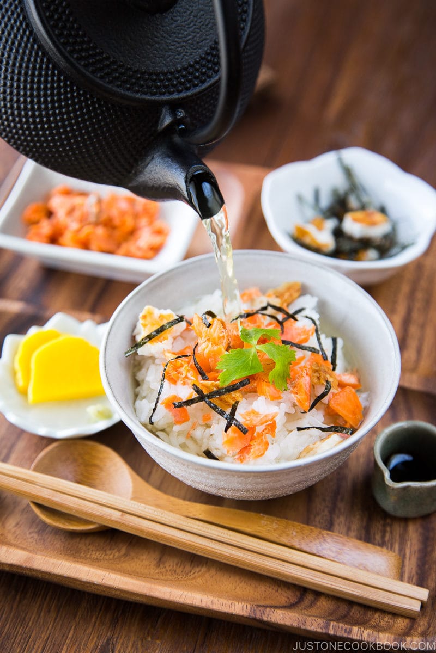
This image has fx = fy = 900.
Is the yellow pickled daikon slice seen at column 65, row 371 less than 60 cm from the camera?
Yes.

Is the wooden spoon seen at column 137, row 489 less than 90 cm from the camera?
Yes.

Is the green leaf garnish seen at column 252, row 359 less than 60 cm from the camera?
Yes.

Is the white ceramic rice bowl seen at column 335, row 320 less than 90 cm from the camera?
Yes.

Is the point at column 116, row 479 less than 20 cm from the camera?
No.

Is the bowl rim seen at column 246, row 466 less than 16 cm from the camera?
No.

